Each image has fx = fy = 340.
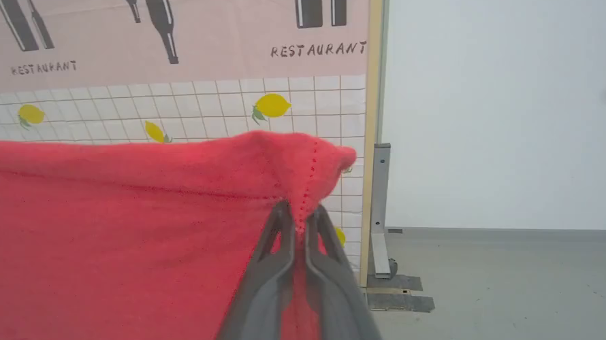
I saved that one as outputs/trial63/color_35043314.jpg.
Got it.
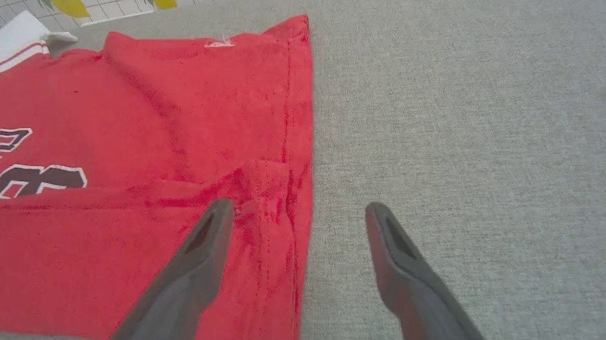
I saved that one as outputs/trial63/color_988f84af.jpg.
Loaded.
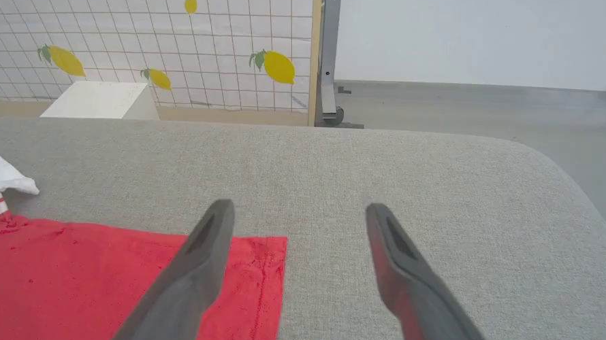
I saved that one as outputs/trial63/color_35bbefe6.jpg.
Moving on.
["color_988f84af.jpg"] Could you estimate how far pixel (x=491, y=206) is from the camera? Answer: about 6.5 in
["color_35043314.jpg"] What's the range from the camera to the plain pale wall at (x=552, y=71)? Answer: about 30.2 in
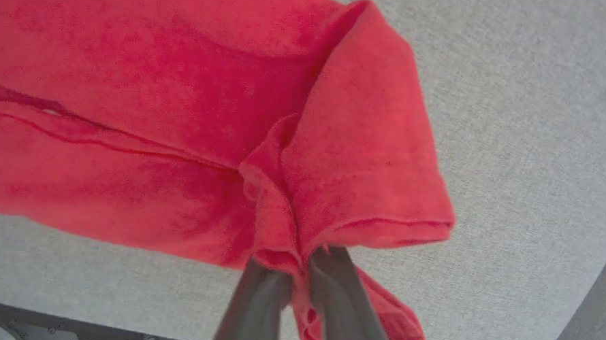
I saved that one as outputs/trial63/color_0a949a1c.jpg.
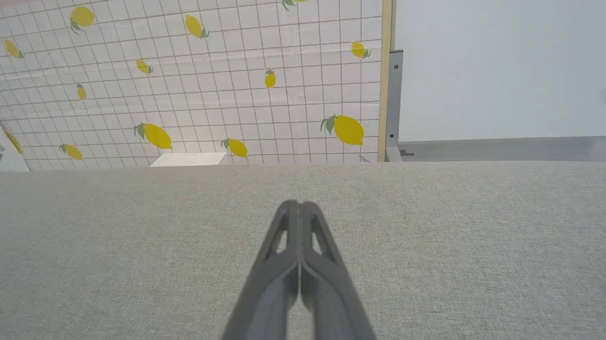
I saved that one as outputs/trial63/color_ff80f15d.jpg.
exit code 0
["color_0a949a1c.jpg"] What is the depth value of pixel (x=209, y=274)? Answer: about 7.5 in
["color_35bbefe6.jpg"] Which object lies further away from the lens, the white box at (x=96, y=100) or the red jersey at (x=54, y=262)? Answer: the white box
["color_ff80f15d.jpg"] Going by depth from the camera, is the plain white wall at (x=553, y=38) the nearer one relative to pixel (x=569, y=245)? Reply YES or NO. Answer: NO
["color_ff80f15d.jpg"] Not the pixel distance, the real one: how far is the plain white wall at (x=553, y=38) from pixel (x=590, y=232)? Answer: about 34.5 in
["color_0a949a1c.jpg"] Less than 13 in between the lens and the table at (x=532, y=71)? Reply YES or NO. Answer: YES
